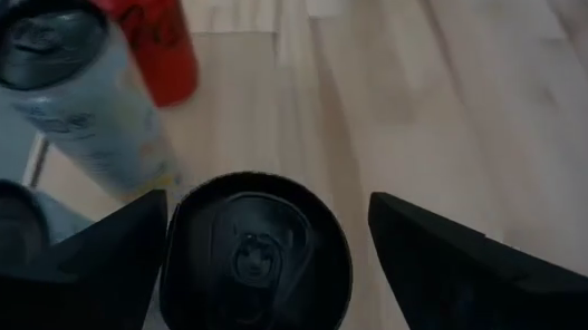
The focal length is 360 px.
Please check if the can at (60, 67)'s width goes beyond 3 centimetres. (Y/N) Y.
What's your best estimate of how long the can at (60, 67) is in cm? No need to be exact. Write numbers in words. Thirteen centimetres.
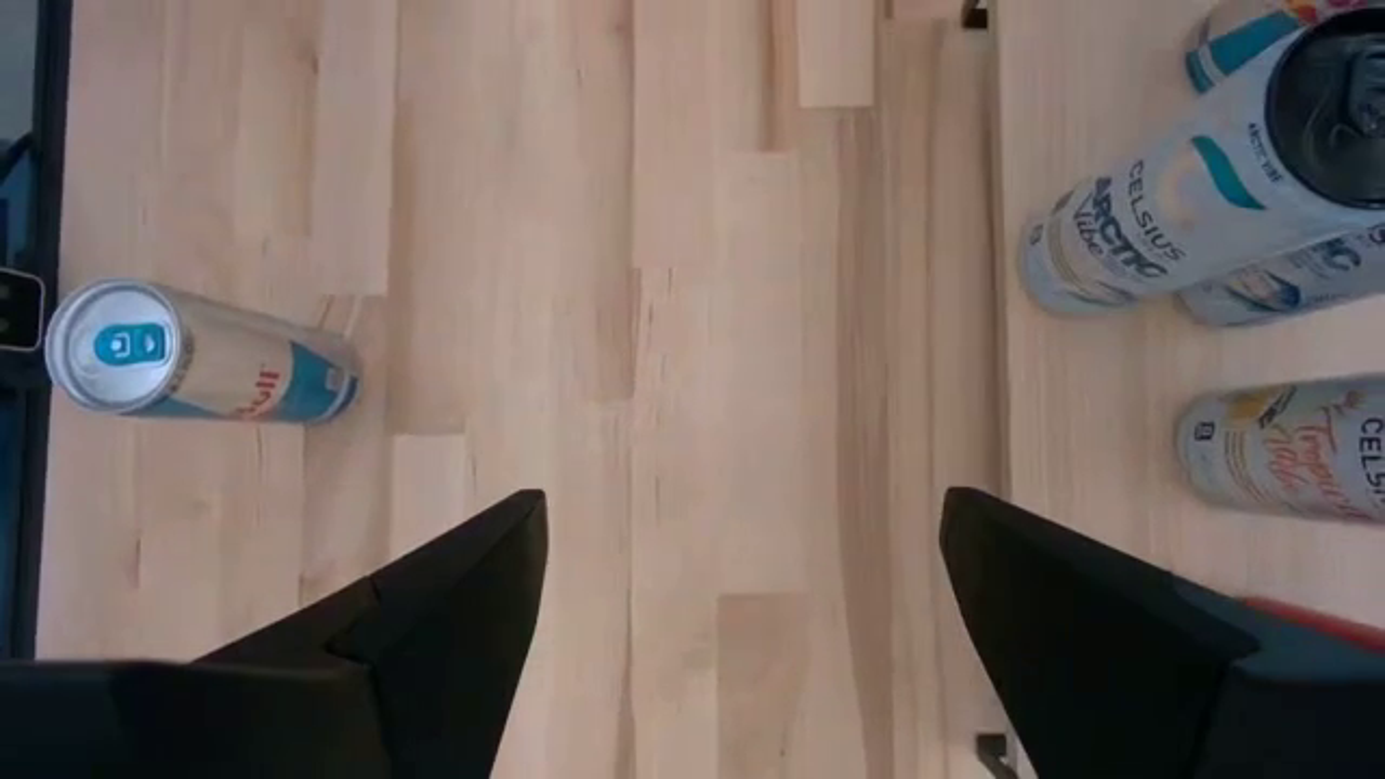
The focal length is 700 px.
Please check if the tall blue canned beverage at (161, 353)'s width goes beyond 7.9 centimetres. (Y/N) N.
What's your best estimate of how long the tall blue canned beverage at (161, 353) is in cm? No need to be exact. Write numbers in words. Thirteen centimetres.
